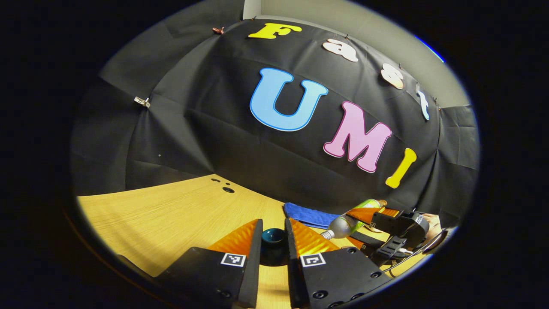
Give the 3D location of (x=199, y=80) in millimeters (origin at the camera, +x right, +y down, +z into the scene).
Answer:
(-421, -471, 550)

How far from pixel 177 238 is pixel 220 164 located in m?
0.573

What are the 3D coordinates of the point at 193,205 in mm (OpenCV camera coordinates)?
(-230, 148, 308)

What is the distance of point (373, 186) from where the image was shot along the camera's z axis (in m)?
0.658

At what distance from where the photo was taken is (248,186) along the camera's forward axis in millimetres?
716

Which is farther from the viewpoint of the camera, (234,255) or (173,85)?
(173,85)

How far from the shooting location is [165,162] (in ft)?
1.822

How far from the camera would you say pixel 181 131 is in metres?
0.578

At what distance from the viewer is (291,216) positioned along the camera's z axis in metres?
0.475

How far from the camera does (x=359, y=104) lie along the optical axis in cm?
61.3

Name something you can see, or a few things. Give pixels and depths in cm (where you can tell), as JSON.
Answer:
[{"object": "folded blue cloth", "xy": [309, 214], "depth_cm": 53.7}, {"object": "tilted bottle", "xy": [347, 222]}, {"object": "wooden table", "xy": [171, 214], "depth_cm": 21.1}, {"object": "dark teal teacup lid", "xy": [273, 238], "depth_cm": 11.0}]

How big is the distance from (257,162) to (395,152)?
829 mm

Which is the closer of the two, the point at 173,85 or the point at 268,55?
the point at 173,85

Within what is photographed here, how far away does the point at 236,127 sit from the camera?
633 mm

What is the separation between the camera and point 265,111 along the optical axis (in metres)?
0.616

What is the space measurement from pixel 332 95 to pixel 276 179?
0.577 m

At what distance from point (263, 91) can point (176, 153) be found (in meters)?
0.573

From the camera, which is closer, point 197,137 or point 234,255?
point 234,255
